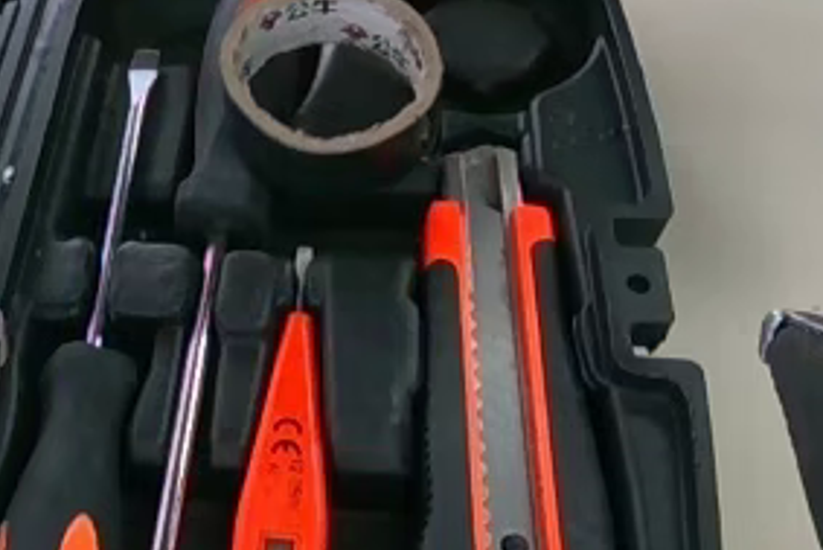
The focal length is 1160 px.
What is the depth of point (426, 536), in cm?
21.3
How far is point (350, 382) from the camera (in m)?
0.232
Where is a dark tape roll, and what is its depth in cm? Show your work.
Pixel: (327, 13)
Edge pixels: (229, 102), (444, 66)
Size in pixels = sqrt((444 - 229)^2 + (102 - 66)^2) = 218 px
Real size ≈ 5.0 cm
Distance from the camera = focal length * real size / size in pixels = 1160 * 5.0 / 218 = 26.6 cm
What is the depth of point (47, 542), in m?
0.209
